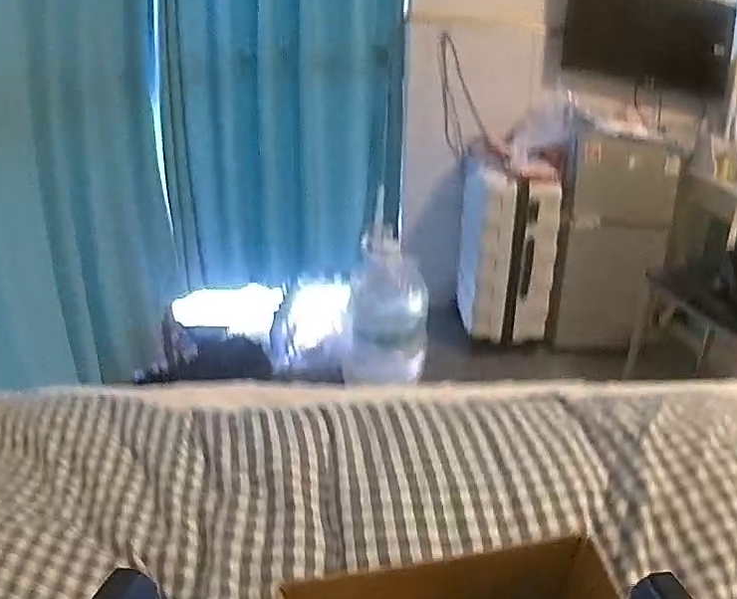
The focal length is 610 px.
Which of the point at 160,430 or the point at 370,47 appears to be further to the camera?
the point at 370,47

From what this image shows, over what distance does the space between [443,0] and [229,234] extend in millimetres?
1236

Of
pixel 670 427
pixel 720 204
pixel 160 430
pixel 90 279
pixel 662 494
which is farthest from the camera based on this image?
pixel 720 204

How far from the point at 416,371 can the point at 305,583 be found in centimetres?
160.5

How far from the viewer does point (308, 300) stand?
7.102 feet

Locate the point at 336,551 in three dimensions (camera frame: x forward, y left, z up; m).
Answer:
(0.500, 0.029, -0.217)

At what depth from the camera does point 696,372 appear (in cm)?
212.4

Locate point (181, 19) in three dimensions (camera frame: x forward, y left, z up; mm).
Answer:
(2087, 699, 1084)

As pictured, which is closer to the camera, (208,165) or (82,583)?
(82,583)

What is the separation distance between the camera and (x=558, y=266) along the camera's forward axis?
2109 mm

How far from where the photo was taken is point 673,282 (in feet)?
5.859

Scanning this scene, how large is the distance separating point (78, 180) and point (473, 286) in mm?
1311

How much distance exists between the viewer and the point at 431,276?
2.499m

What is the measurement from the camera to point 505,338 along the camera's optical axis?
2.157 meters

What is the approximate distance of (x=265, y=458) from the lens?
0.599m

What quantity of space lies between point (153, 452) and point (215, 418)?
8.3 centimetres

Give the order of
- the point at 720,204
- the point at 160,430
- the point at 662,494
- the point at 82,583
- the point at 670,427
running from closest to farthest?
the point at 82,583, the point at 662,494, the point at 670,427, the point at 160,430, the point at 720,204

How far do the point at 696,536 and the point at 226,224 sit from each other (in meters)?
2.195

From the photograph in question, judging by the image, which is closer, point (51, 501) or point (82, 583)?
point (82, 583)

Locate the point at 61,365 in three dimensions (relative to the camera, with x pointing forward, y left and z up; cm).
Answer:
(139.0, 76.4, -13.8)

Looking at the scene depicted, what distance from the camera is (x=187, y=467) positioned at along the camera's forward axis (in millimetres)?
606

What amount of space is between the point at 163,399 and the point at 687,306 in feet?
4.920

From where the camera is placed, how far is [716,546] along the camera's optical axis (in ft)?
1.442
